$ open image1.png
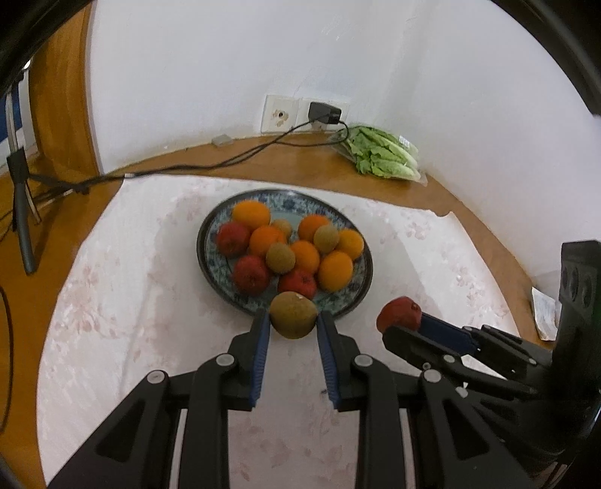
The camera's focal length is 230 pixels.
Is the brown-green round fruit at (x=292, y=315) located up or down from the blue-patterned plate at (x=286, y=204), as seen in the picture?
down
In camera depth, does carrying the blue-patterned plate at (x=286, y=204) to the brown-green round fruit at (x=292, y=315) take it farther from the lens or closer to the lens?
closer
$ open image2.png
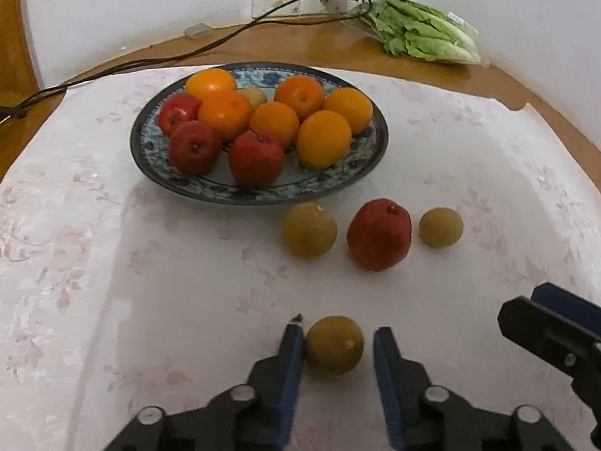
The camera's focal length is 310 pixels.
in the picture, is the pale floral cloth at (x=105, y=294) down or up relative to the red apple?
down
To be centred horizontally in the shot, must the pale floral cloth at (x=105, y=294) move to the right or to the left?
right
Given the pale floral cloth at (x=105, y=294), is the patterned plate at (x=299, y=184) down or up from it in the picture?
up
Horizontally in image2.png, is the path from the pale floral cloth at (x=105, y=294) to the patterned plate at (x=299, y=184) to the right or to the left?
right
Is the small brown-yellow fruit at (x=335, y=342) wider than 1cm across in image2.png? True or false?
true
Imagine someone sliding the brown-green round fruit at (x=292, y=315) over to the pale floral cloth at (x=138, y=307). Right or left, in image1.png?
left
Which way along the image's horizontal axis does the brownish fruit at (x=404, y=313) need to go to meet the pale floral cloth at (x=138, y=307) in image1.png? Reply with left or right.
left
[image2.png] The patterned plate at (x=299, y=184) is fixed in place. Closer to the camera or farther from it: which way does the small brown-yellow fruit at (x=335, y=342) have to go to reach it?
farther
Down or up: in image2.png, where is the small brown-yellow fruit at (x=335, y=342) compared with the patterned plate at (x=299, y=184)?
down
